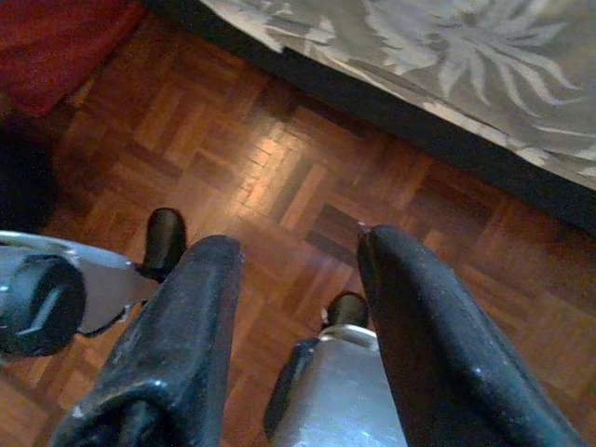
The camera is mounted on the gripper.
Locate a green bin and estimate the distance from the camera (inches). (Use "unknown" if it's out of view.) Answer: unknown
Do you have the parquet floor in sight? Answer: Yes
